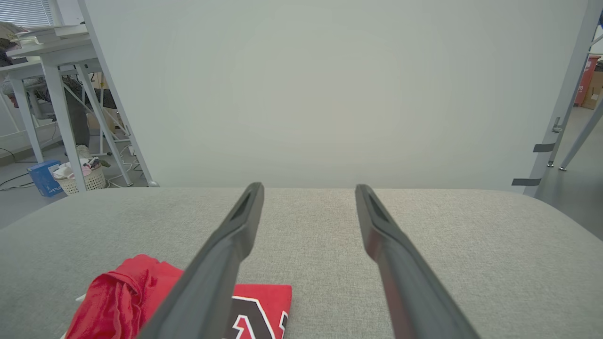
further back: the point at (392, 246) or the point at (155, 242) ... The point at (155, 242)
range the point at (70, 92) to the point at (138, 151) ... 77.5 in
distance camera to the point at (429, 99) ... 21.0 in
